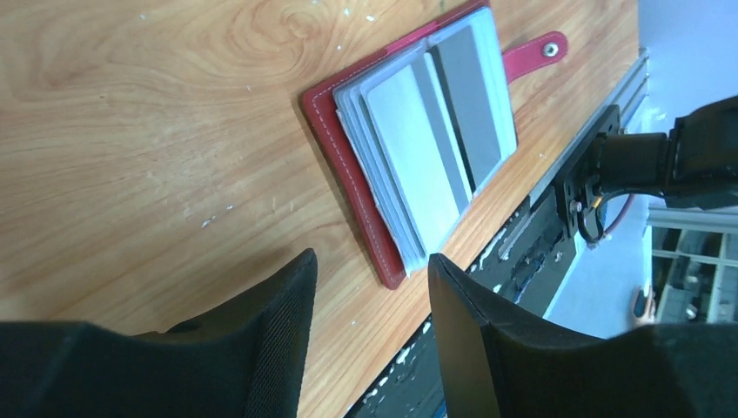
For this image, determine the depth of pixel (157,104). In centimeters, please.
approximately 11 cm
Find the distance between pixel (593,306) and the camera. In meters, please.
approximately 0.48 m
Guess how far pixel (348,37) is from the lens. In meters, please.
approximately 0.16 m
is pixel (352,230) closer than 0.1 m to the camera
no
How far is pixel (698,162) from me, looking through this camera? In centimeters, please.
approximately 31 cm
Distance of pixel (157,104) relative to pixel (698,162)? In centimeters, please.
approximately 40 cm
